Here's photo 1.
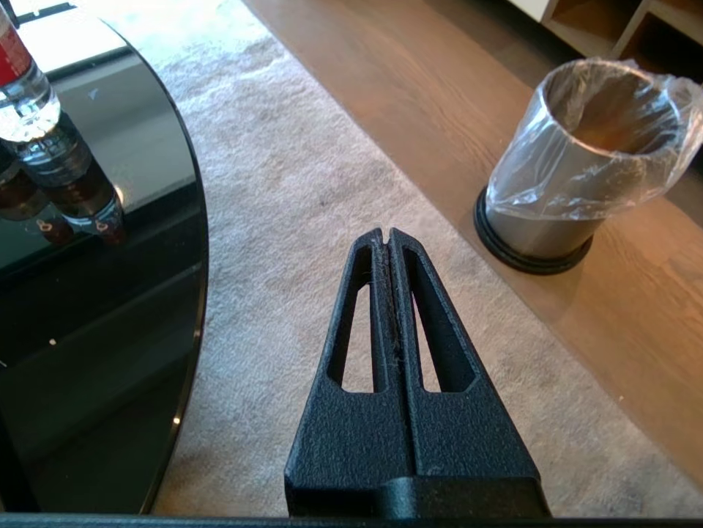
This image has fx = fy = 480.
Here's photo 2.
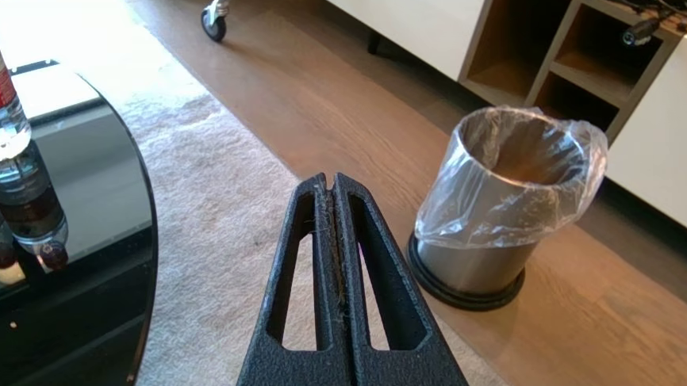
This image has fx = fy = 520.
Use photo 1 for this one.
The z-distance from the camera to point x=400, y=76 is one thousand one hundred forty-one millimetres.
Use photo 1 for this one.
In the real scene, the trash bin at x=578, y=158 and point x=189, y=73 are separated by eight hundred sixty-six millimetres, point to point.
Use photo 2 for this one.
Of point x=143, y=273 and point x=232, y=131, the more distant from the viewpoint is point x=232, y=131.
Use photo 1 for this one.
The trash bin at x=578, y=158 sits six hundred forty-six millimetres from the camera.
